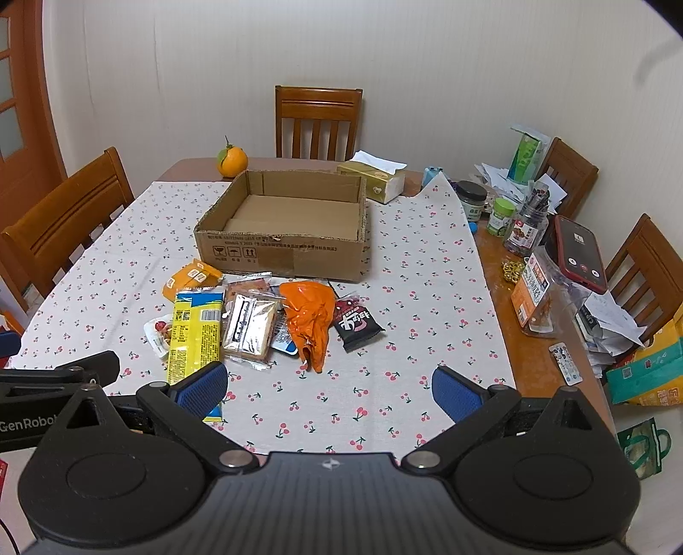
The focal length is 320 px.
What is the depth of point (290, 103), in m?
1.23
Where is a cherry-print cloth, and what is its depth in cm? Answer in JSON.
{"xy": [423, 286], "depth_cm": 49.5}
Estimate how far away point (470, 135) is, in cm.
129.4
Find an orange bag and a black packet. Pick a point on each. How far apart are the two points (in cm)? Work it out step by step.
Orange bag: at (309, 305), depth ≈ 41.3 cm
Black packet: at (354, 324), depth ≈ 40.9 cm
Difference across the image ≈ 6.3 cm
Depth difference = 41.3 − 40.9 = 0.4 cm
Total distance = √(difference across the image² + depth difference²) = √(6.3² + 0.4²) = 6.3 cm
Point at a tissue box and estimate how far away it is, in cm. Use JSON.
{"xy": [383, 188], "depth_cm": 64.9}
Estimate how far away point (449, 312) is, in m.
0.46
